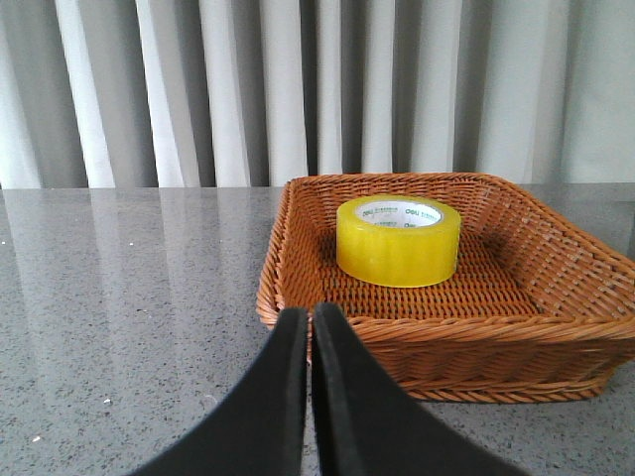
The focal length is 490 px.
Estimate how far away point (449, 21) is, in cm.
69.3
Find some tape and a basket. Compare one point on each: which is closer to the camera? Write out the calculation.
Tape: pixel (398, 242), depth ≈ 39.8 cm
Basket: pixel (530, 322), depth ≈ 25.7 cm
Compare the depths: 25.7 < 39.8
Closer to the camera: basket
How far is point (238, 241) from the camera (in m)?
0.55
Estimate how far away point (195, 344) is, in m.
0.36
